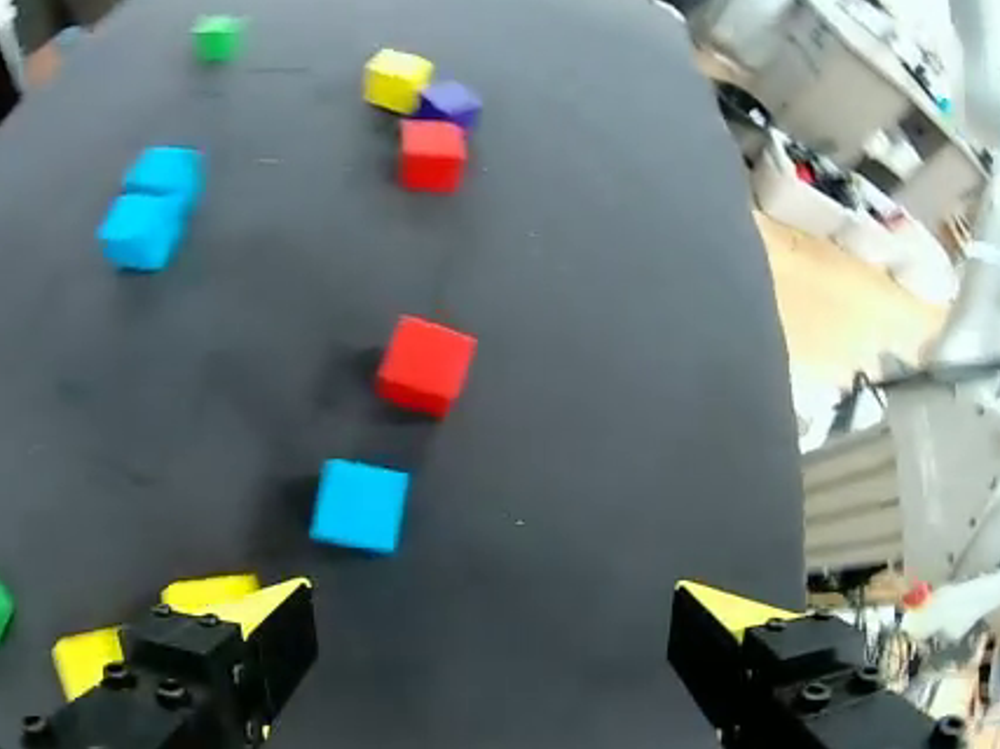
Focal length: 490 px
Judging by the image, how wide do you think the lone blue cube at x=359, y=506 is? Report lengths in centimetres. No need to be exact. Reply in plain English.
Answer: The width across the lone blue cube at x=359, y=506 works out to 3 centimetres.
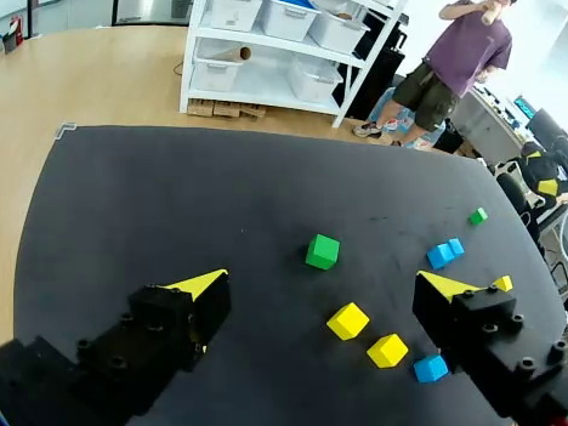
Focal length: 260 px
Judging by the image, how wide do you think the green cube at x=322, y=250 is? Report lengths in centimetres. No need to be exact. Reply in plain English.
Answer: The width across the green cube at x=322, y=250 works out to 4 centimetres.
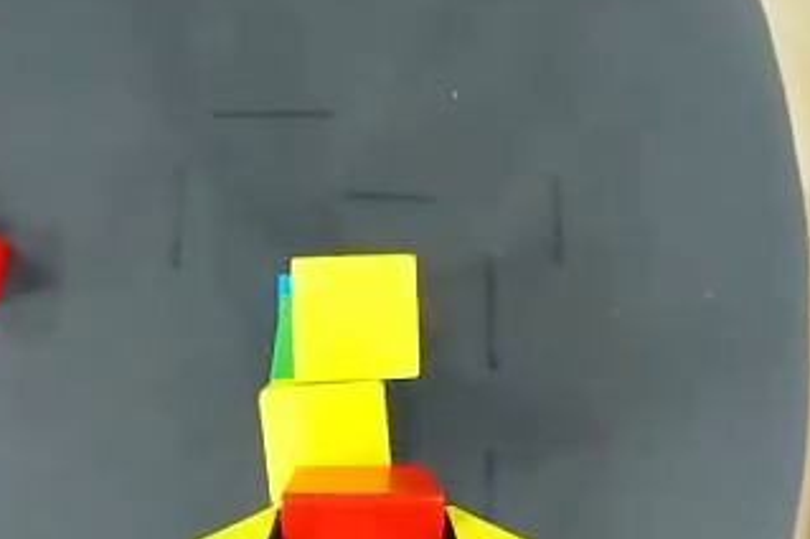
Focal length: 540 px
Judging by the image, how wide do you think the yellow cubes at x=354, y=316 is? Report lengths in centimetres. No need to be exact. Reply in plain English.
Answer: The width across the yellow cubes at x=354, y=316 works out to 3 centimetres.
